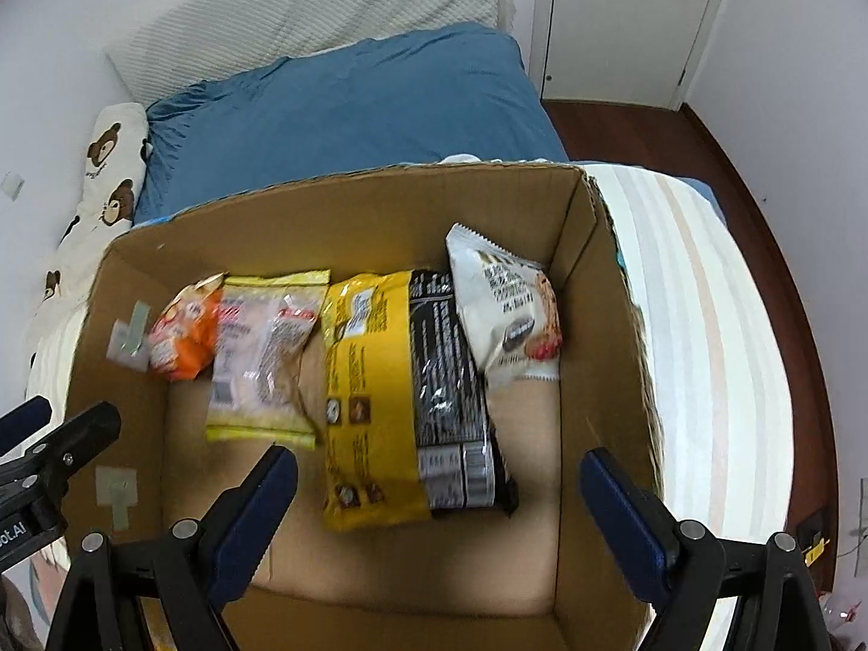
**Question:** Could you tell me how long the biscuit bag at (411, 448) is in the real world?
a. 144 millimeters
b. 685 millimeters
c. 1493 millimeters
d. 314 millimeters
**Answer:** a. 144 millimeters

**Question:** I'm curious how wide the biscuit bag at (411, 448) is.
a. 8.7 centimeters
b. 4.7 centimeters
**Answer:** a. 8.7 centimeters

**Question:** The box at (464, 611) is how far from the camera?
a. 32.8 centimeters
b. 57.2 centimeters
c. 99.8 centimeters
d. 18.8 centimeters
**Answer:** d. 18.8 centimeters

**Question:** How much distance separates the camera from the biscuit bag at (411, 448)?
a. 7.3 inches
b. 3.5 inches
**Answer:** a. 7.3 inches

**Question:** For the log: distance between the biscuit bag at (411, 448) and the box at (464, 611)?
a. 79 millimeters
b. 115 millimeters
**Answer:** b. 115 millimeters

